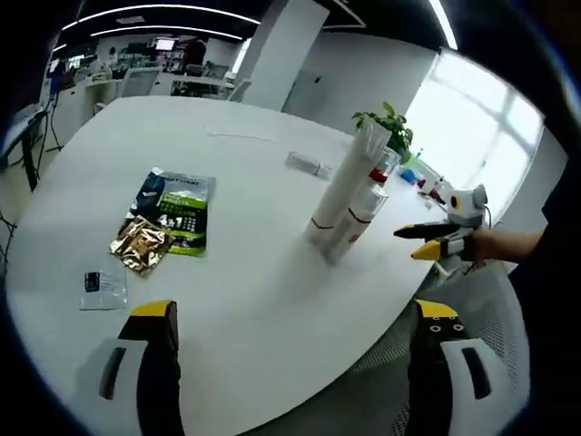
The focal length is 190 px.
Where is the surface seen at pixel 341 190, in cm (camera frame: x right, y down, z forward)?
(5.8, -3.4, 23.2)

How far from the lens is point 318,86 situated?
2959 mm

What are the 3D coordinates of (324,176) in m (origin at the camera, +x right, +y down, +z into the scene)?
(0.079, -0.109, 0.500)

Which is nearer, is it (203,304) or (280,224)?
(203,304)

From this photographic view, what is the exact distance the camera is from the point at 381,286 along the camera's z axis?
0.895 feet

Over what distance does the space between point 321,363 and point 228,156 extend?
0.413 metres

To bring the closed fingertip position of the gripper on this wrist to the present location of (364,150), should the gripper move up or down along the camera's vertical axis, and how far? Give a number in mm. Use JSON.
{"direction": "up", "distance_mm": 127}

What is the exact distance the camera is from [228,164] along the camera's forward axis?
0.369 meters

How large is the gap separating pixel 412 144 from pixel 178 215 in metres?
2.672

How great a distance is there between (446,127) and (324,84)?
2223mm

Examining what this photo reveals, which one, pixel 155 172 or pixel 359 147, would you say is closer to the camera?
pixel 359 147

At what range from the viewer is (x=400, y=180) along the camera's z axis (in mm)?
1049

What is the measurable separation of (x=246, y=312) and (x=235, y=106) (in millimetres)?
991

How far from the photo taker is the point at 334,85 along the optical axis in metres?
2.720

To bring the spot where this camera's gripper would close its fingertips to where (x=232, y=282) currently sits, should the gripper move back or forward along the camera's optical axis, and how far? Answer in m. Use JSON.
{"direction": "forward", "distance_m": 0.067}

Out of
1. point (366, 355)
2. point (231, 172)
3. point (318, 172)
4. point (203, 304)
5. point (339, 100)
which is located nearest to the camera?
point (203, 304)

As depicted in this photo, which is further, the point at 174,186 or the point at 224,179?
the point at 224,179

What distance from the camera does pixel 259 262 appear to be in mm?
226

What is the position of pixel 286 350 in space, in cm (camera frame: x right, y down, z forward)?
(-0.8, 12.8, 15.5)

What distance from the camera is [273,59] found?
85.23 inches

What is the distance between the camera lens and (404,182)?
1.051m

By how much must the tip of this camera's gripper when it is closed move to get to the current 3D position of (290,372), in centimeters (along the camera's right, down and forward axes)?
(-0.1, 9.4, 1.3)

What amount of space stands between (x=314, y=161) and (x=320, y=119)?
120.20 inches

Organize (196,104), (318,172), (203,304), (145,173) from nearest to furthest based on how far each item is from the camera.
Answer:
1. (203,304)
2. (145,173)
3. (318,172)
4. (196,104)

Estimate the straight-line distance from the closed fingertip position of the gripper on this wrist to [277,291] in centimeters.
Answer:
8.8

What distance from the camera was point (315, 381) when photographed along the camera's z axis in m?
0.135

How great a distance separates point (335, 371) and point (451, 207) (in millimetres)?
333
